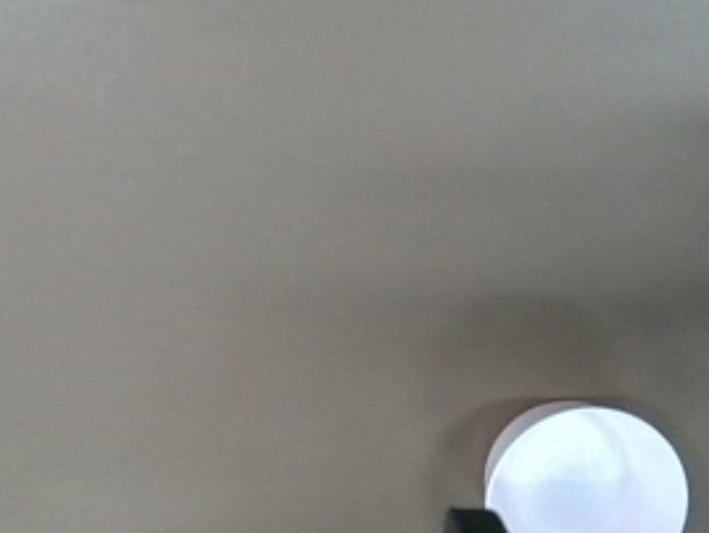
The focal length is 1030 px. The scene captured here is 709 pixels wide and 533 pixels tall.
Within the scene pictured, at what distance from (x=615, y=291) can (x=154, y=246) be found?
0.925 feet

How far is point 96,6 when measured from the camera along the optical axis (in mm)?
573

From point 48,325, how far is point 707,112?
1.364ft

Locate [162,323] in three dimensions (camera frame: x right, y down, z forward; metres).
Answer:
(-0.118, 0.034, 0.619)

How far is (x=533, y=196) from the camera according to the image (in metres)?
0.634

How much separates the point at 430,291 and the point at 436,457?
0.348 ft

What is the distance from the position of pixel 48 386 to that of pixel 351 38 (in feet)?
0.919

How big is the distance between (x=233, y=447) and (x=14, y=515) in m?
0.145

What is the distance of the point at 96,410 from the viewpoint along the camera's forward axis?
0.625 meters

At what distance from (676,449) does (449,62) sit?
11.11 inches

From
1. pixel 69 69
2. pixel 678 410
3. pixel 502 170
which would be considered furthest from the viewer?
pixel 678 410

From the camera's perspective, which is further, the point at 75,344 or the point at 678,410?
the point at 678,410

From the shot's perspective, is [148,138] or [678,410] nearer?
[148,138]

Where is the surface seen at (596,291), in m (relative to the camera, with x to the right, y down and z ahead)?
(0.144, 0.014, 0.652)

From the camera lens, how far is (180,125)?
1.952 ft

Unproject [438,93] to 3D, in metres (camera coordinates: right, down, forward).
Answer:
(0.048, -0.103, 0.612)

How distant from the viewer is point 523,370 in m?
0.656

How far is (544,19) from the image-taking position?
0.611 metres

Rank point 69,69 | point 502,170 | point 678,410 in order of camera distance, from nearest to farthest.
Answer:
point 69,69 → point 502,170 → point 678,410

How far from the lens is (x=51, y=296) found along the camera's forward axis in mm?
606

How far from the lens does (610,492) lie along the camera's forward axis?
0.669 m

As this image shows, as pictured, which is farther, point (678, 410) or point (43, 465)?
point (678, 410)

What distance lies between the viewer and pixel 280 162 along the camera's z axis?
0.608 metres
